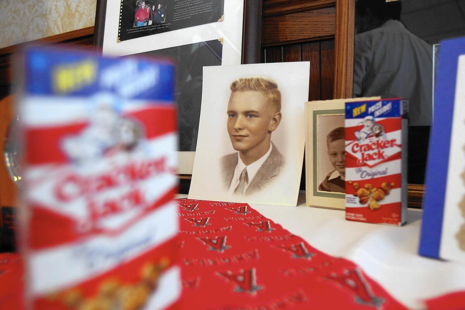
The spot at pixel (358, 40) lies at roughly 71.9 cm from the camera.
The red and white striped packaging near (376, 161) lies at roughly 58.1 cm from the camera.
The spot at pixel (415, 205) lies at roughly 66.4 cm from the camera.
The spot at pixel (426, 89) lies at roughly 66.4 cm from the camera.
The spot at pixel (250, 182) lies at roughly 71.1 cm from the camera.
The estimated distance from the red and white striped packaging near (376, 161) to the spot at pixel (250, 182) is 19.6 cm.
